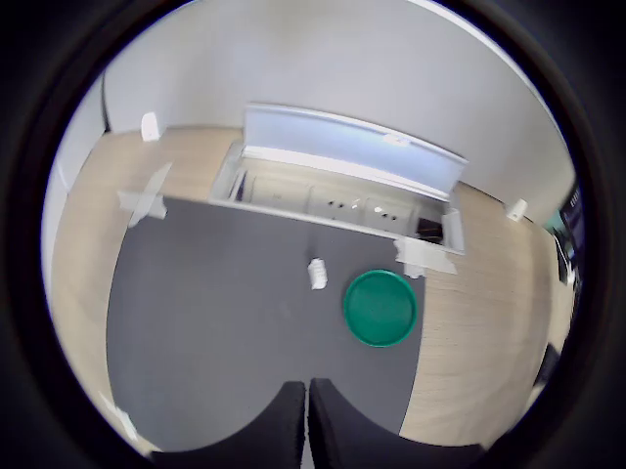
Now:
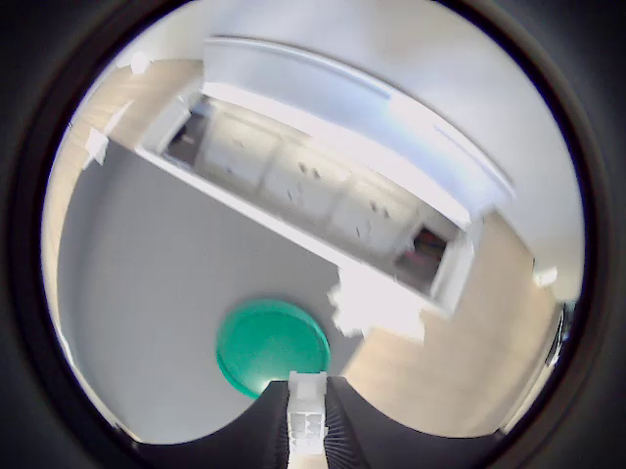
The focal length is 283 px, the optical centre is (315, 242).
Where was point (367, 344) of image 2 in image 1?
[427, 280]
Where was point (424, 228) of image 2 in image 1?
[420, 219]
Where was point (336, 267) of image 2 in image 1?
[392, 240]
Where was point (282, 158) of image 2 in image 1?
[314, 201]
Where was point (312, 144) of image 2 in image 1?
[332, 185]
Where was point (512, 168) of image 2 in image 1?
[462, 148]
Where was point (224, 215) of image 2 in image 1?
[315, 229]
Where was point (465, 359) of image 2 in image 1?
[487, 277]
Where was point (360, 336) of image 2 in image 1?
[422, 276]
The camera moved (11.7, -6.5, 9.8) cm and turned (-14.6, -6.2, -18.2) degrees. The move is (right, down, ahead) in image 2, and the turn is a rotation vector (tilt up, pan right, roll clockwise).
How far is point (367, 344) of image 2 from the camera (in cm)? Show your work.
Match in image 1: (427, 280)
Lens distortion: too large to triangulate
Depth ~ 20.0 cm
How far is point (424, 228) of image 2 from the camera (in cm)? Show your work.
Match in image 1: (420, 219)
Lens distortion: too large to triangulate
Depth ~ 31.0 cm
